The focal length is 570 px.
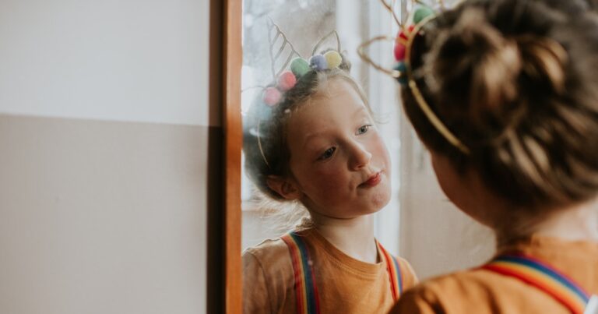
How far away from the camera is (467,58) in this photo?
1.81ft

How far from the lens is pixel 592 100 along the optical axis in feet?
1.77

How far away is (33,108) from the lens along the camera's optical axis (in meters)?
0.70

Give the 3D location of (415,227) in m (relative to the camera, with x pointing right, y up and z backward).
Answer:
(0.17, -0.10, -0.84)

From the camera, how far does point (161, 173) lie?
790mm

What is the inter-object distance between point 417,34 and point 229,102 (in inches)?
11.3

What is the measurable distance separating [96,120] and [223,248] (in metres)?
0.25

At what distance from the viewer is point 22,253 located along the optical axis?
69 centimetres

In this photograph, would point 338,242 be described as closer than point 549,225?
No

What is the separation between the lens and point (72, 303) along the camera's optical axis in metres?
0.72

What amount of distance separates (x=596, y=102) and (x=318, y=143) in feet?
1.20

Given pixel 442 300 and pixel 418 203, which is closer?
pixel 442 300

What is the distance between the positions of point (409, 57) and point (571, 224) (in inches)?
10.0

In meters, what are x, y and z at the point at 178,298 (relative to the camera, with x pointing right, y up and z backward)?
(-0.17, -0.20, -0.80)

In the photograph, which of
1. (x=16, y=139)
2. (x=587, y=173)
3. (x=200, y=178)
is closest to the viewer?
(x=587, y=173)

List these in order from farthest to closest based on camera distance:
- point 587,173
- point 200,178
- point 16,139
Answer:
point 200,178 → point 16,139 → point 587,173

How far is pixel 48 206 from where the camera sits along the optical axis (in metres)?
0.71

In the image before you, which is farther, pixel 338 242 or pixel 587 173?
pixel 338 242

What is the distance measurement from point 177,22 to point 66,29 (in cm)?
15

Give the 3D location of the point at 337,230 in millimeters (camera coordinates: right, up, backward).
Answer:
(56, -106, -816)

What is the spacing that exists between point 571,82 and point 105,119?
1.84 feet

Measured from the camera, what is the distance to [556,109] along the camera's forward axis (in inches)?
21.2

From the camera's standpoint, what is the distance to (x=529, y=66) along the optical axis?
54 cm
